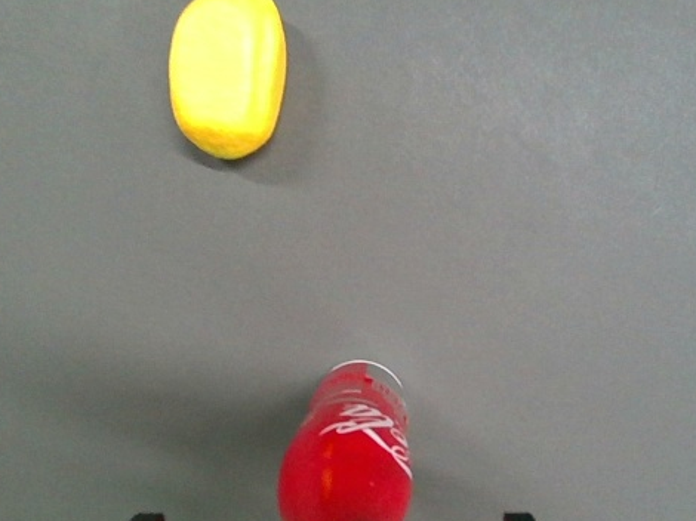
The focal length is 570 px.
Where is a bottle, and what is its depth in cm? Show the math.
Position in the image: (345, 481)
Endpoints: (281, 506), (403, 517)
Size in pixels = sqrt((403 - 281)^2 + (517 - 506)^2) = 122 px
Real size ≈ 3.9 cm
Depth = focal length * real size / size in pixels = 570 * 3.9 / 122 = 18.2 cm
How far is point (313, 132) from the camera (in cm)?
29.9
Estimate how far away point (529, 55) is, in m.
0.29
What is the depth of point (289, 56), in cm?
29.3
